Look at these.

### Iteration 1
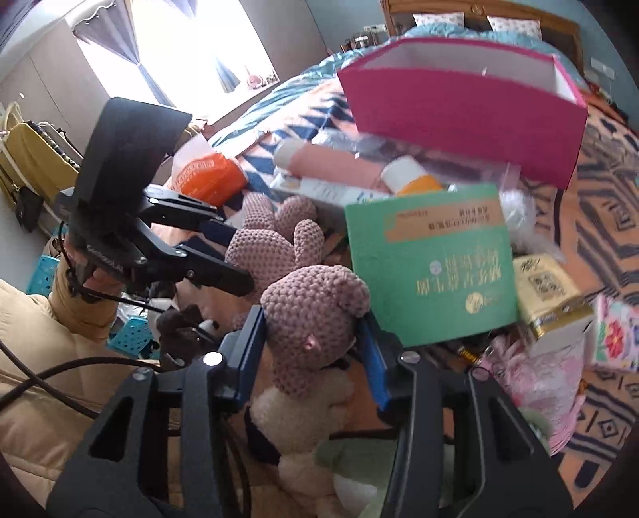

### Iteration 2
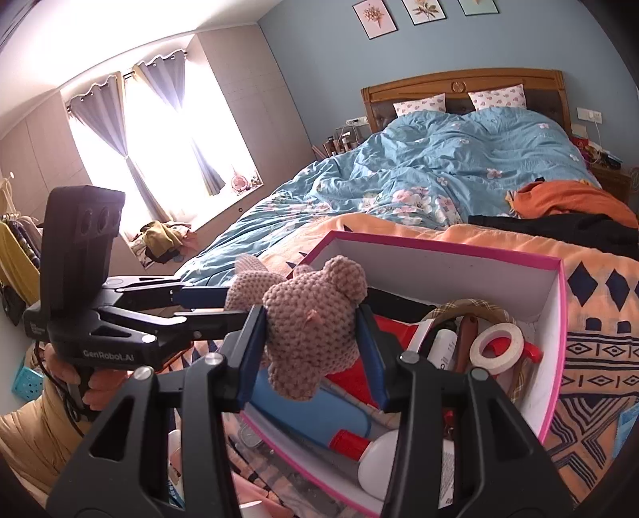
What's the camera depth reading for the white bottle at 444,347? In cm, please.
20.4 centimeters, roughly.
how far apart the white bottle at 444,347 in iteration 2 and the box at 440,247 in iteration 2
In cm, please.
Just about 10.4 centimeters.
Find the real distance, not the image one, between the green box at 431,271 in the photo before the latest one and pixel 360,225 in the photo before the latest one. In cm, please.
About 5.0 centimeters.
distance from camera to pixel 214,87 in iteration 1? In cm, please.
It's 197.0 centimeters away.
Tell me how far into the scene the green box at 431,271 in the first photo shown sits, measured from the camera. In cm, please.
It's about 12.5 centimeters away.
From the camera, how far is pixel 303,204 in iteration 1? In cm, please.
I'd say 20.9 centimeters.
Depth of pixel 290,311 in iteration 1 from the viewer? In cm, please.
It's roughly 10.6 centimeters from the lens.
